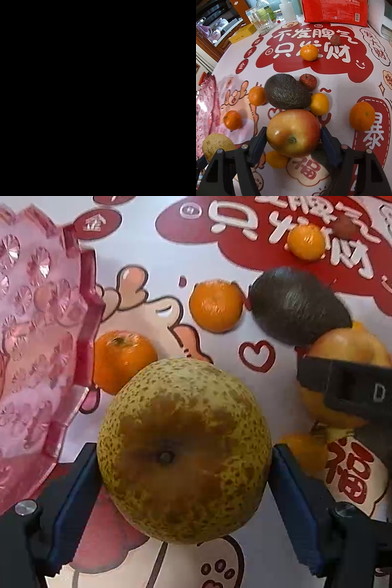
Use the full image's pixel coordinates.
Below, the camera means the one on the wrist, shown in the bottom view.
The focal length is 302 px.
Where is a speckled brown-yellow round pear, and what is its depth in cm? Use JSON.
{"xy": [184, 449], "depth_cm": 9.1}
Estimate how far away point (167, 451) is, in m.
0.09
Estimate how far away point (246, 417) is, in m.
0.10
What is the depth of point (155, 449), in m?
0.09
